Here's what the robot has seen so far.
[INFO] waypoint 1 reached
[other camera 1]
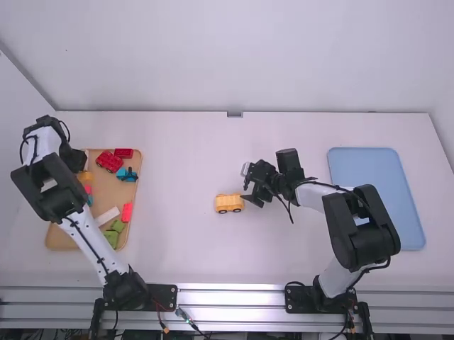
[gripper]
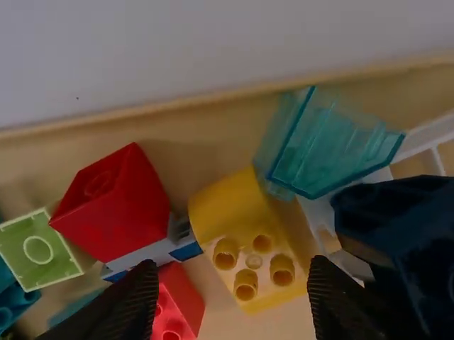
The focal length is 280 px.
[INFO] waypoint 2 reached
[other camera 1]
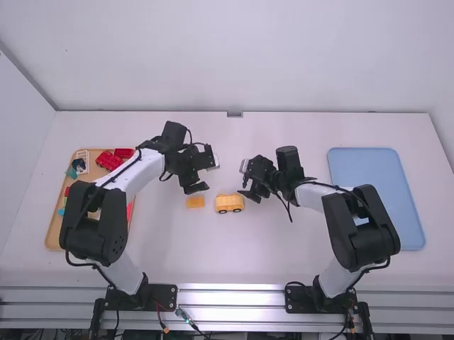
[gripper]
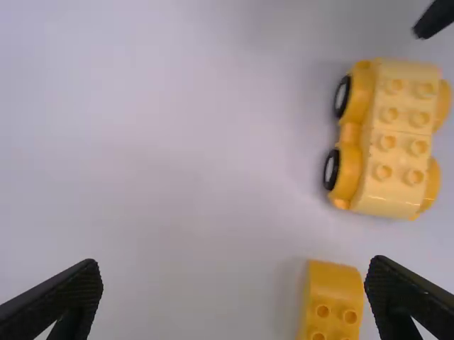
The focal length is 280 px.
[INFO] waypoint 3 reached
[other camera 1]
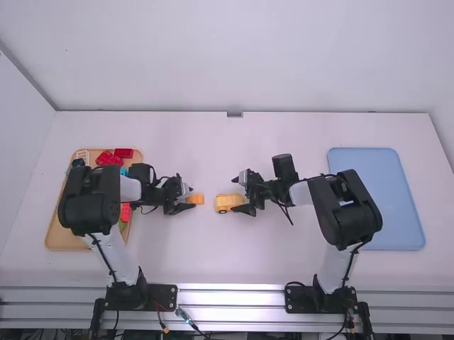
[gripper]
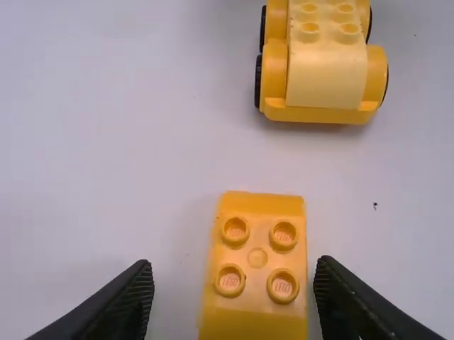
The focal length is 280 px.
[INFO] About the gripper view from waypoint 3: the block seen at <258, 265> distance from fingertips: 11 mm
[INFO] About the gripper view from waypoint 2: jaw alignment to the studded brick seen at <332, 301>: right by 59 mm and down by 68 mm
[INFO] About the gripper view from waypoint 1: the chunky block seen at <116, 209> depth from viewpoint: 100 mm
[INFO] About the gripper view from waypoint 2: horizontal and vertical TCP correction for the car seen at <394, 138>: right by 87 mm and up by 24 mm
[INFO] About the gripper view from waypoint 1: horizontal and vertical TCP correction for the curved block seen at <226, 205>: left by 3 mm and up by 13 mm
